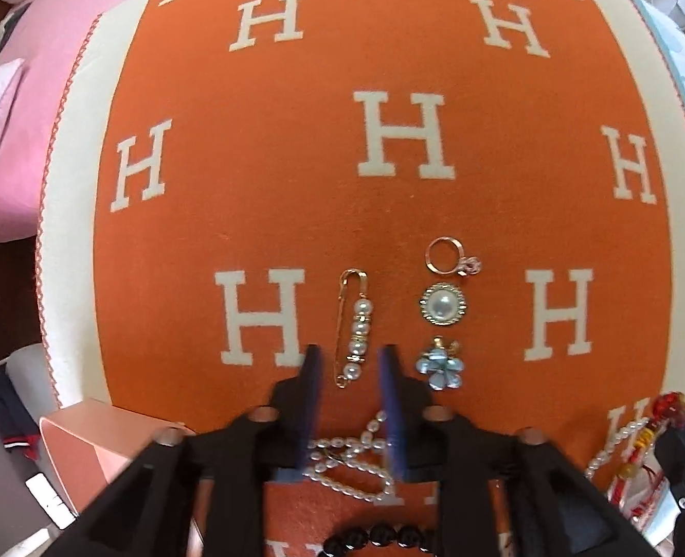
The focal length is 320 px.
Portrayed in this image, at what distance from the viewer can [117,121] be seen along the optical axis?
0.153 metres

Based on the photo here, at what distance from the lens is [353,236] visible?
142mm

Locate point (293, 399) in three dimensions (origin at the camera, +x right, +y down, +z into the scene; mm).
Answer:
(-14, 35, 87)

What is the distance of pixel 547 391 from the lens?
0.445 feet

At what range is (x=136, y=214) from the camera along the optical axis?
0.153 metres

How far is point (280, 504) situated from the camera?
15.1 cm

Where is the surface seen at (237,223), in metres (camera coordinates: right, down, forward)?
(-0.051, -0.026, 0.147)

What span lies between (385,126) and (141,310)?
16.4 centimetres

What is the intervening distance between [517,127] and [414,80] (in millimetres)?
59

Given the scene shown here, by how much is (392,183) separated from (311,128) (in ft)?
0.158

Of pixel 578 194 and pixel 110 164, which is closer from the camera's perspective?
pixel 578 194

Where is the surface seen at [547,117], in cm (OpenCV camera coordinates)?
(11.2, -8.8, 13.1)

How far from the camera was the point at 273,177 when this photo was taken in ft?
0.475

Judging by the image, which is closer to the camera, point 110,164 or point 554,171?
point 554,171

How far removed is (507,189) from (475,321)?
0.217 feet

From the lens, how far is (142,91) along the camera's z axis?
15.1 centimetres

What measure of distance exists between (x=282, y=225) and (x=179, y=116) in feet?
0.316

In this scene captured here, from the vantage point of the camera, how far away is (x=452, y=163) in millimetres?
137

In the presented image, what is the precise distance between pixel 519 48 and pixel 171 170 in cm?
21.7

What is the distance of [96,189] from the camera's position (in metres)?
0.155
